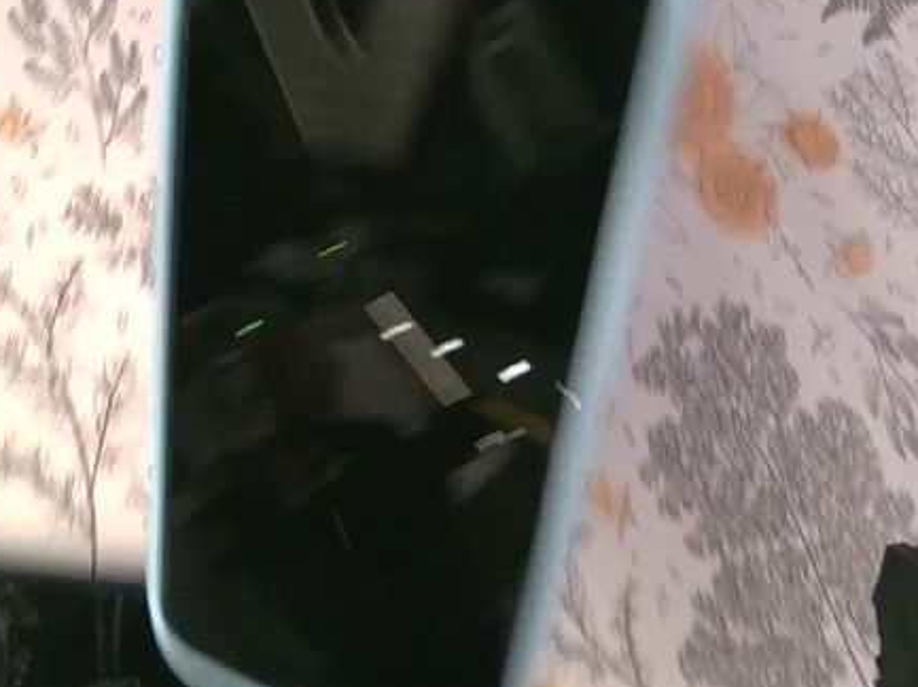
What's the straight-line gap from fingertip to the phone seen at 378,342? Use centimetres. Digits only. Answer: 4.9
